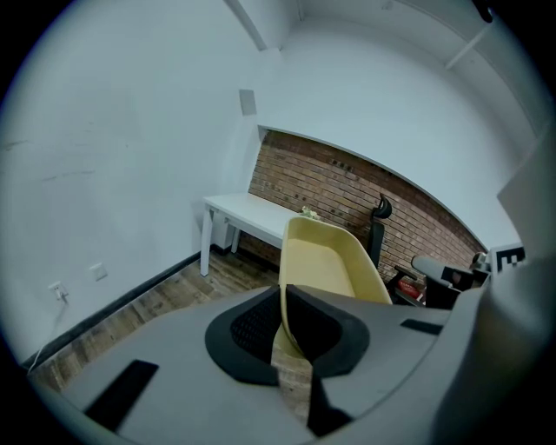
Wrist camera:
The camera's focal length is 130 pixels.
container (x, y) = (327, 260)
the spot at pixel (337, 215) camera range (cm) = 115.4
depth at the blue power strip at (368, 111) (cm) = not in this picture
